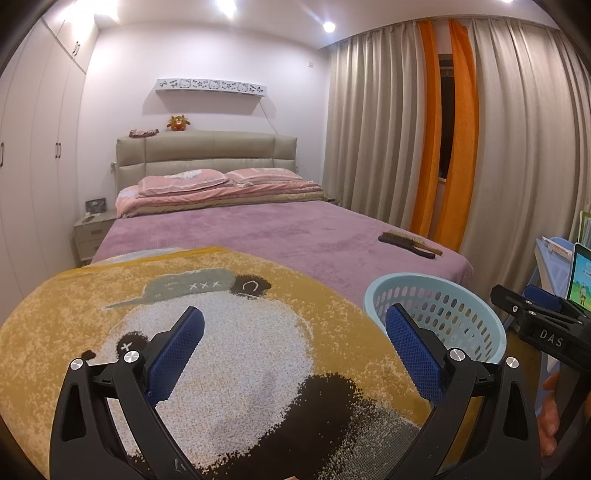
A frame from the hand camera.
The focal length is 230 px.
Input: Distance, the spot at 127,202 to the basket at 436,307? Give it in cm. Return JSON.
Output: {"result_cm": 167.1}
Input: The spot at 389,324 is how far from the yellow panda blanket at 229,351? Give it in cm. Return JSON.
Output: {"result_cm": 15.6}
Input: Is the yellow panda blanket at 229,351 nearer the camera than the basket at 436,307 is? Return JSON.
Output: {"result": true}
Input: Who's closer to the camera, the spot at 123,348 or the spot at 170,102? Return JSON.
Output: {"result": "spot at 123,348"}
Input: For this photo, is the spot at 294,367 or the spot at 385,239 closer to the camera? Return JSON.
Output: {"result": "spot at 294,367"}
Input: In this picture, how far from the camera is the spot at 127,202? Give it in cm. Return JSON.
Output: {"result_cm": 118.9}
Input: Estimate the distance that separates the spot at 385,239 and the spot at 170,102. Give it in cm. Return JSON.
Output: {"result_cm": 221.7}
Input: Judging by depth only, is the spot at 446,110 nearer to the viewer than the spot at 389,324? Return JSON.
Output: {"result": false}
